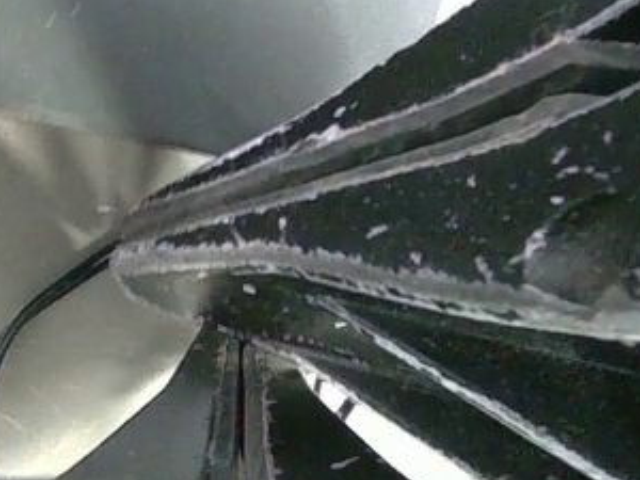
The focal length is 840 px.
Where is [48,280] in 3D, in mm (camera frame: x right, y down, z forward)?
(-41, 6, 121)

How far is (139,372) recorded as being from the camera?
14.1cm

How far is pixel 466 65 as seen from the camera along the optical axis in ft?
0.257

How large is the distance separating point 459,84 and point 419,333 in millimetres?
33

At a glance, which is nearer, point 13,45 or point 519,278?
point 519,278

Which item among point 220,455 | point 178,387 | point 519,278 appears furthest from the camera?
point 178,387

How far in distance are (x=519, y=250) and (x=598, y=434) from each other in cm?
3.5

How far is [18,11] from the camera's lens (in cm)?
10.5

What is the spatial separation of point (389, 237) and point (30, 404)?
75mm

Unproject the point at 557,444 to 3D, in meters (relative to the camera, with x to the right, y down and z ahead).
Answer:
(0.025, 0.021, 0.089)

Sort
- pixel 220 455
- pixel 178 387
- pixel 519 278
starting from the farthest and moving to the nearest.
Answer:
pixel 178 387
pixel 220 455
pixel 519 278

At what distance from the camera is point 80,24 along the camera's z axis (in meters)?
0.112

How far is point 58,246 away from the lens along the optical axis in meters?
0.120

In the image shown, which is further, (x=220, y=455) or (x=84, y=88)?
(x=84, y=88)

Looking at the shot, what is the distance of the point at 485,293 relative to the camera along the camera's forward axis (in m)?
0.065

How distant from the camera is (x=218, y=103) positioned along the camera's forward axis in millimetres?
136

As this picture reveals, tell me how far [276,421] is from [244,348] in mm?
31

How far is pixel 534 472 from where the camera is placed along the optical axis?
100 mm

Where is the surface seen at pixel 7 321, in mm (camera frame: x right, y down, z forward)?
(-46, 12, 118)

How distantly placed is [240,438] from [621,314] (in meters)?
0.052

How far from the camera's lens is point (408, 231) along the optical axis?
0.074 meters

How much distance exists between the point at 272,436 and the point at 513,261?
4.1 centimetres
